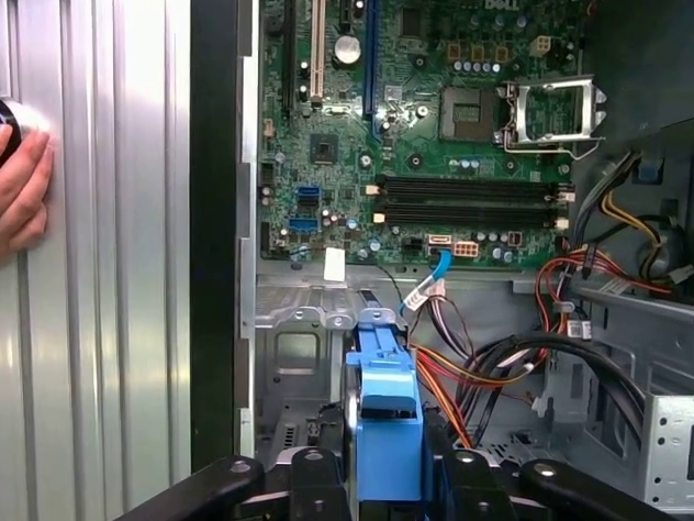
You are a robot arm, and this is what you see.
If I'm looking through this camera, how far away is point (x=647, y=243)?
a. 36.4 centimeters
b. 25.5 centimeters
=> a
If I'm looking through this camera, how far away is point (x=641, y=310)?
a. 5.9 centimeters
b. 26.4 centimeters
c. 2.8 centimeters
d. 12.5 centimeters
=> b
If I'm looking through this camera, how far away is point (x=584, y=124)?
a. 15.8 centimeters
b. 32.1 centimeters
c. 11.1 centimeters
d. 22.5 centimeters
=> b
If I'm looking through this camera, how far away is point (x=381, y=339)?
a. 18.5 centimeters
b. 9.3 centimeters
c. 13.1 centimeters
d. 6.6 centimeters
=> a
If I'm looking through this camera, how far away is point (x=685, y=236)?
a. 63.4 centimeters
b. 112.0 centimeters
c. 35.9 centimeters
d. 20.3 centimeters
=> c
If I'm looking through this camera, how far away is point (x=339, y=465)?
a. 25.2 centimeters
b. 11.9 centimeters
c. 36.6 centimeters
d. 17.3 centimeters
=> b
